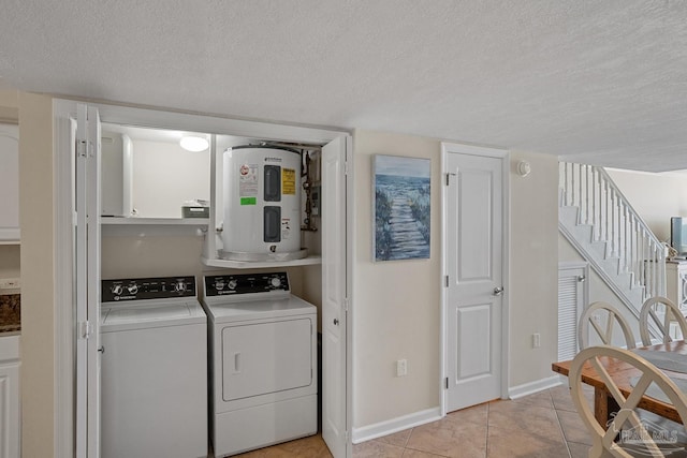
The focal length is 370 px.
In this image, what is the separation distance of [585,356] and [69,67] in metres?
2.44

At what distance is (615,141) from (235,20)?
295 cm

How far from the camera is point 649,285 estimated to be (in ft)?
15.3

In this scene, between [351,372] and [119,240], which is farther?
[119,240]

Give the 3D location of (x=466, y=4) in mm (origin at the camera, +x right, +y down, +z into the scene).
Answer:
(361, -658, 1092)

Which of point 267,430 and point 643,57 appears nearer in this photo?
point 643,57

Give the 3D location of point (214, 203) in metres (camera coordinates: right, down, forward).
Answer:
(-0.94, -0.19, 2.69)

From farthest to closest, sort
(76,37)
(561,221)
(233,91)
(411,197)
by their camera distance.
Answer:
(561,221) > (411,197) > (233,91) > (76,37)

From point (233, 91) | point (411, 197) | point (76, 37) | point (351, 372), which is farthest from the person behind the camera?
point (411, 197)

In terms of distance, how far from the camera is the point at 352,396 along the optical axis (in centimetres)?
228

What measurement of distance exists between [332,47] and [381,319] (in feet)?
5.96

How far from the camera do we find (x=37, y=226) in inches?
70.9

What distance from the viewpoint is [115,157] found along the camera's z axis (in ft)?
8.30

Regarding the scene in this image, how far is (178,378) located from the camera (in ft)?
7.36

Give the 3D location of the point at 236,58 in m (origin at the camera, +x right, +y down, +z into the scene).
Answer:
(-0.42, -0.66, 1.45)

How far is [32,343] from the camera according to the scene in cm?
181

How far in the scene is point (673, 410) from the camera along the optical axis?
1425 millimetres

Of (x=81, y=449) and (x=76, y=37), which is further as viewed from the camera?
(x=81, y=449)

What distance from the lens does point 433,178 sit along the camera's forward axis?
9.10ft

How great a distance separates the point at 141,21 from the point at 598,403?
99.9 inches

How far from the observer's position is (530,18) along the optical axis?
116cm

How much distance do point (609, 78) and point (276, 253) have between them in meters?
2.17

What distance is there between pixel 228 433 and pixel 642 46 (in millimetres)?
2852
